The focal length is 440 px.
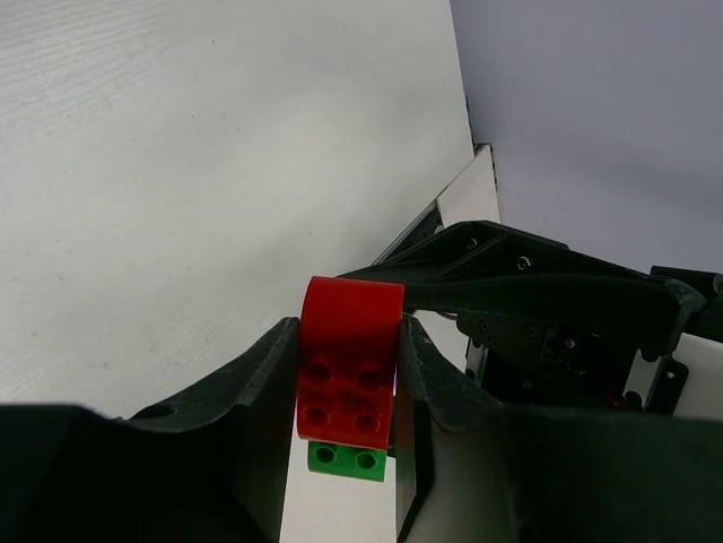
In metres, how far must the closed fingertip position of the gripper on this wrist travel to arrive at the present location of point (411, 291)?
0.036

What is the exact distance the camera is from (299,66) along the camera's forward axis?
0.420m

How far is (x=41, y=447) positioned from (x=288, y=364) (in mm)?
90

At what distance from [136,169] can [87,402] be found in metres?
0.175

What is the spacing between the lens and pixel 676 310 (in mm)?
139

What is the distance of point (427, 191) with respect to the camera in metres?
0.631

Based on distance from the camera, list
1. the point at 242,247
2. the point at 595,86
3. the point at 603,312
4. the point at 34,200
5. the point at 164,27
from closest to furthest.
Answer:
the point at 603,312 → the point at 34,200 → the point at 164,27 → the point at 242,247 → the point at 595,86

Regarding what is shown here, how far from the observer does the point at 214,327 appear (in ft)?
1.296

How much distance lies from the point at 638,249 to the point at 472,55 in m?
0.408

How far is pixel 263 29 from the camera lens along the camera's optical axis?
384 mm

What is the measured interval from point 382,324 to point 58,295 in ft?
0.867

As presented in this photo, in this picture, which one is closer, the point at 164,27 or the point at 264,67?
the point at 164,27

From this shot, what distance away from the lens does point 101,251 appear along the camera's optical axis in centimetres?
31.3

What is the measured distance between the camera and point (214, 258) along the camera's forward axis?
1.262ft

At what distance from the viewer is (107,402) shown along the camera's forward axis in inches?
13.15

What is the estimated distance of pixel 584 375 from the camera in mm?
190

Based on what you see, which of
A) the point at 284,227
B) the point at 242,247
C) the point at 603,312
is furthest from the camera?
the point at 284,227

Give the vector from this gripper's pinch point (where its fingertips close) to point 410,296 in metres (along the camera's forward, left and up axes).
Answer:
(0.021, -0.026, 0.010)

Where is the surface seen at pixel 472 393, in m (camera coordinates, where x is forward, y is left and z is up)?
(0.085, -0.022, -0.022)

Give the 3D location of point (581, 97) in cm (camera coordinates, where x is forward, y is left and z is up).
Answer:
(62.2, -31.9, 25.7)

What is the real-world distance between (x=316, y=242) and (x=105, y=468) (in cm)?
43.7

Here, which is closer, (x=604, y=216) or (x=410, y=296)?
(x=410, y=296)

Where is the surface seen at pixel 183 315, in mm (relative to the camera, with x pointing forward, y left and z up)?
(370, 146, -31)

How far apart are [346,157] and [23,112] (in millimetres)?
298

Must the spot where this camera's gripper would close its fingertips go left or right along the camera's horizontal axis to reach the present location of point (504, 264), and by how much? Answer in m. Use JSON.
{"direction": "right", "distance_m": 0.071}

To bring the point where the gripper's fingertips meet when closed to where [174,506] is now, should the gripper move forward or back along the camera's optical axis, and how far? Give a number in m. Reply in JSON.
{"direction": "back", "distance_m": 0.091}
